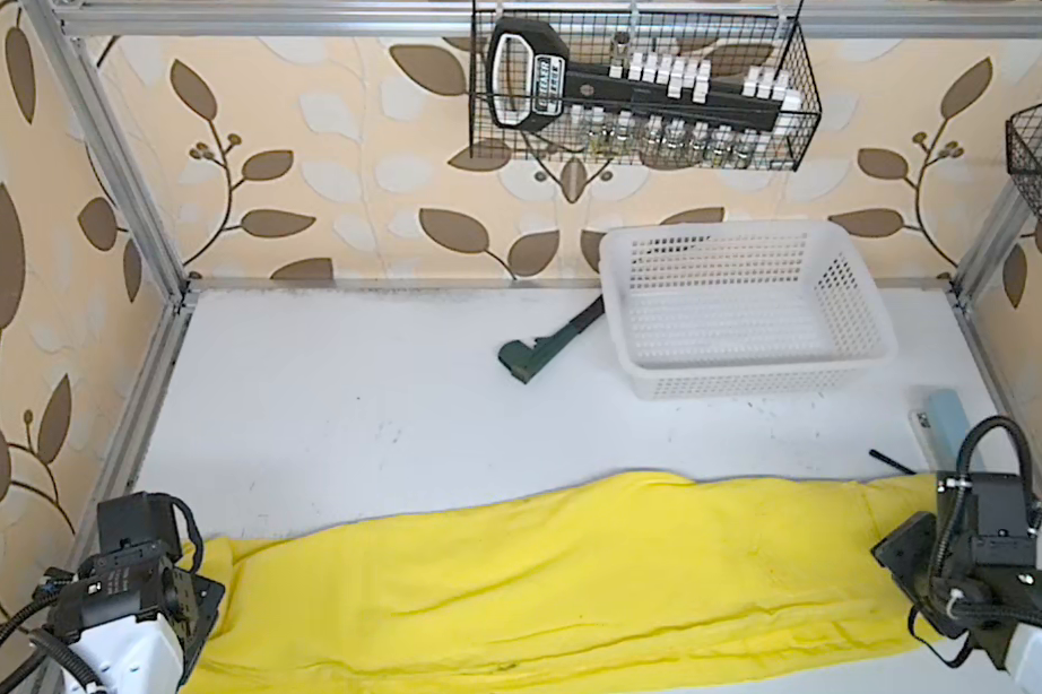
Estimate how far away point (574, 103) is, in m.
0.89
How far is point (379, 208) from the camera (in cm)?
115.5
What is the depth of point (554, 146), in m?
1.11
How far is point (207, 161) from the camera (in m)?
1.11
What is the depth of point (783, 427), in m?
1.07
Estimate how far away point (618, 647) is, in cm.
87.0
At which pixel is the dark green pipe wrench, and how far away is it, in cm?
(522, 359), 112.8 cm
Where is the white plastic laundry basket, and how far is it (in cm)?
(739, 309), 120.7 cm
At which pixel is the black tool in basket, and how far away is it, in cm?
(535, 81), 86.6 cm
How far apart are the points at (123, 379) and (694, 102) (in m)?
0.85
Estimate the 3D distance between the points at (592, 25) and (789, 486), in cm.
56.7
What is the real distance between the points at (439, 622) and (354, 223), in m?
0.57
